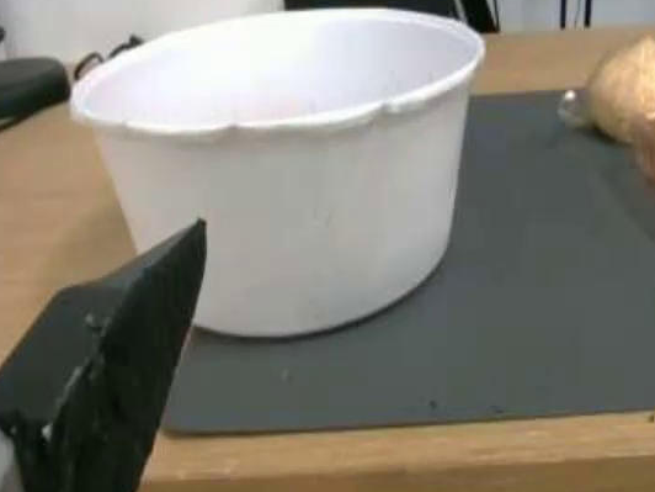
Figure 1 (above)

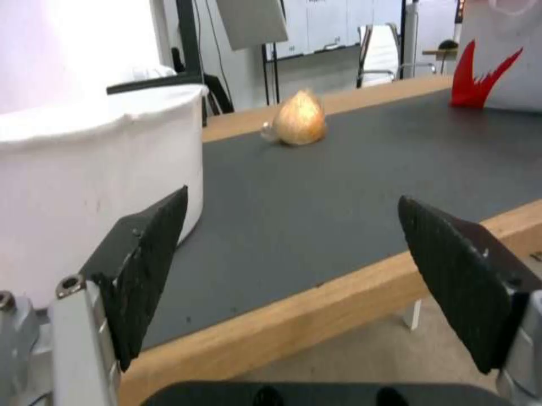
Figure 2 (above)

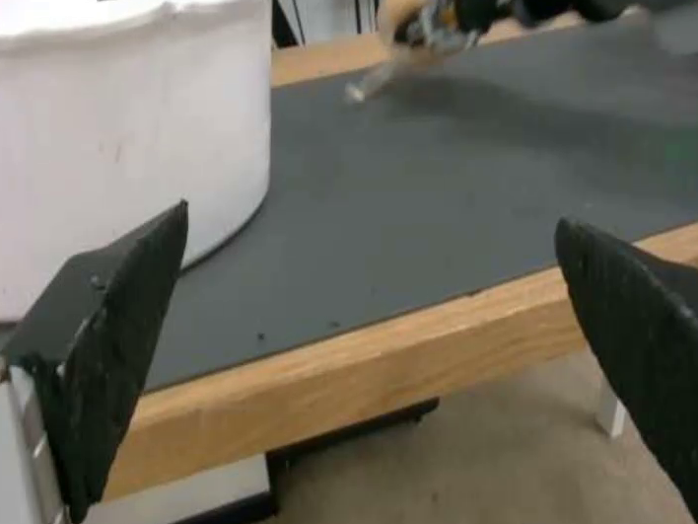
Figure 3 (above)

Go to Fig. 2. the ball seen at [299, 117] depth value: 425 mm
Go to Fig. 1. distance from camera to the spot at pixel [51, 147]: 612 mm
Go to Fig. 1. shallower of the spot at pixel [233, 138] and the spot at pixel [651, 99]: the spot at pixel [233, 138]
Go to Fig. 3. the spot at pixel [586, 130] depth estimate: 335 mm
